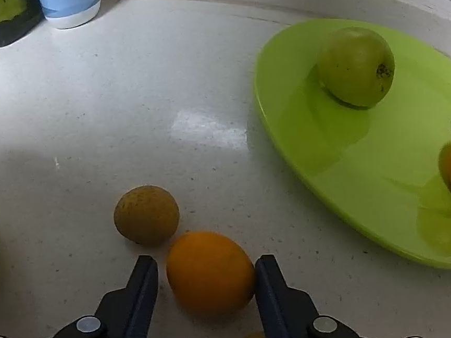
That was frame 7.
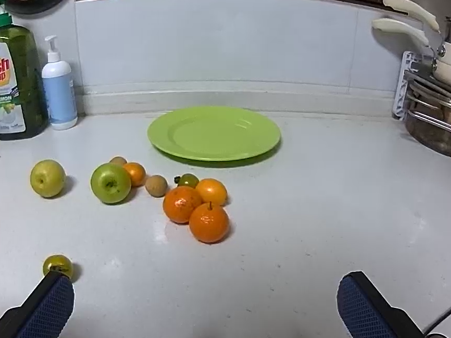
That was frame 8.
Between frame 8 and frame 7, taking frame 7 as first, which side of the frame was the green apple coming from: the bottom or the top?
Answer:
the top
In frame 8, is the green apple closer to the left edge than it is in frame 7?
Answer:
yes
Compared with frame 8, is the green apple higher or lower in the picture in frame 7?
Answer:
higher
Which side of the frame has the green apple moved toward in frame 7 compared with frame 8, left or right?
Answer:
right
